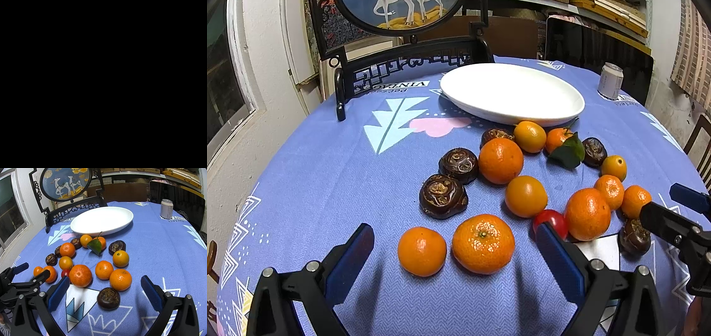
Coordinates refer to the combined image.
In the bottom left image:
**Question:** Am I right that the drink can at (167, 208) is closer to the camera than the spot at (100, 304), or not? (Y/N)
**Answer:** N

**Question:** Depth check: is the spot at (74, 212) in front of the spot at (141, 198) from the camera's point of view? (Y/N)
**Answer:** Y

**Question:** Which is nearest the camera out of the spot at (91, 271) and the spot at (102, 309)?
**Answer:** The spot at (102, 309)

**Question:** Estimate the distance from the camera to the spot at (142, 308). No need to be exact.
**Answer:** 12 centimeters

